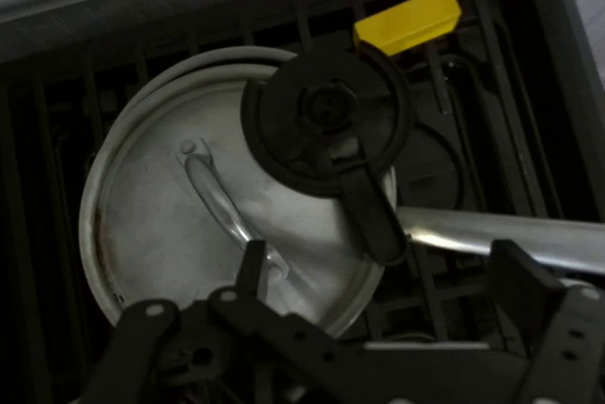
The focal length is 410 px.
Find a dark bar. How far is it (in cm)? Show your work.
Position in the image: (38, 87)
Edges: (37, 74), (84, 381)
Size in the image = √((84 - 37)² + (381 - 74)²) = 311 px
True size ≈ 28.6 cm
Depth = focal length × true size / size in the image = 410 × 28.6 / 311 = 37.7 cm
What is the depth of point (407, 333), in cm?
34.5
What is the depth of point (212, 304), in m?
0.111
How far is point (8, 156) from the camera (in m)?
0.385
